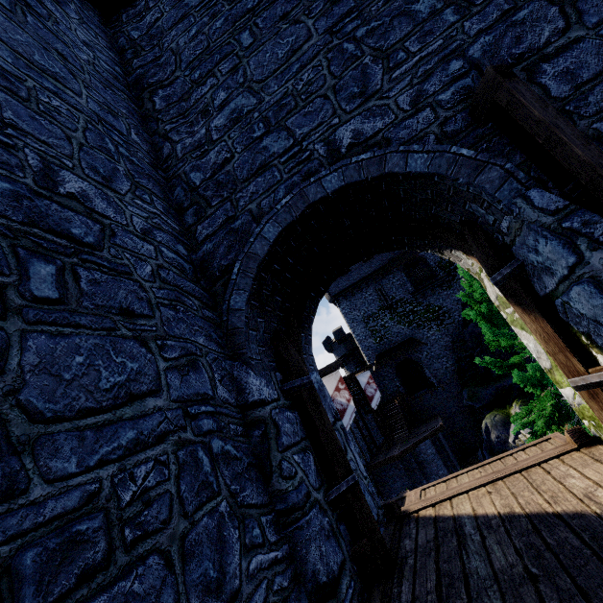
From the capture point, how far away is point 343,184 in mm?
3238

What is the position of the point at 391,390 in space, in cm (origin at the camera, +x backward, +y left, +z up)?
(-3284, -964, -953)

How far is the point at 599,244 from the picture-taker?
2188 millimetres

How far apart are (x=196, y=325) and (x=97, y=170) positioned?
1.80 metres

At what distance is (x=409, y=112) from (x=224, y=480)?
150 inches

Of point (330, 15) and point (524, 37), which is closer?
point (524, 37)

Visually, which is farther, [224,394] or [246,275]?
[246,275]

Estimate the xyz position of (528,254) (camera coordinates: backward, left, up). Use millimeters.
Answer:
(-2747, -2041, 417)

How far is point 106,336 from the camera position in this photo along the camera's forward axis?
2104mm

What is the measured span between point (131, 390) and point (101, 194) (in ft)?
6.36

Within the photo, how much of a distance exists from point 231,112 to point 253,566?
16.0 feet

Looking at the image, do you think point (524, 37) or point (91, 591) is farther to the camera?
point (524, 37)

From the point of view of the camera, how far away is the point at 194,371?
2.72 m

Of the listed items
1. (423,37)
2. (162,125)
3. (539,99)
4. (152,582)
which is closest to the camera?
(152,582)

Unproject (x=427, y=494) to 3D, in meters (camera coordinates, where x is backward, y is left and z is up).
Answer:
(-6.01, -2.49, -3.81)

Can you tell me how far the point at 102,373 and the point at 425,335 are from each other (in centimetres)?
3416

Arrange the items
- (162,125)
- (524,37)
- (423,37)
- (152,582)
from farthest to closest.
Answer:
(162,125), (423,37), (524,37), (152,582)

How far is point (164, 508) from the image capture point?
1.82 meters

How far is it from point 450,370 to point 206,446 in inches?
1316

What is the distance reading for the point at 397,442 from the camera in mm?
25748

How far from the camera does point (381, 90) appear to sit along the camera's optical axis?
3.35 metres

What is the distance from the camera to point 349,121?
3423 millimetres

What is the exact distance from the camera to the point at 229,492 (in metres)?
2.33
